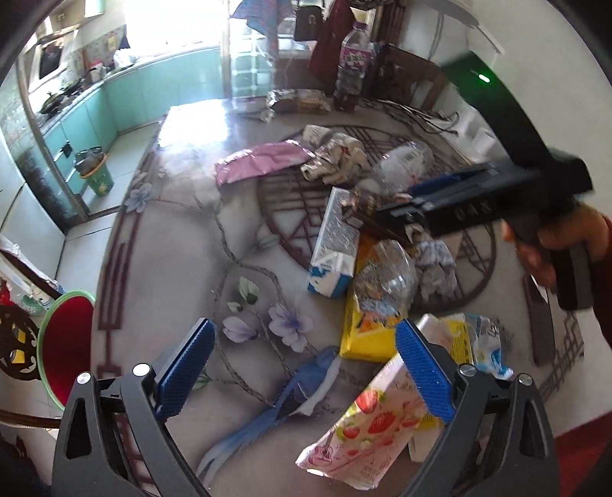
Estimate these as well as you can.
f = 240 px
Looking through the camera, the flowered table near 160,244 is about 26.1 cm away.
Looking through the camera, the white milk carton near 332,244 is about 21.7 cm away.
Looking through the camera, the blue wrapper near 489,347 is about 20.4 cm away.
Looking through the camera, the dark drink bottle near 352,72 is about 41.2 cm away.
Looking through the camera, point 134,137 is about 173.8 cm away.
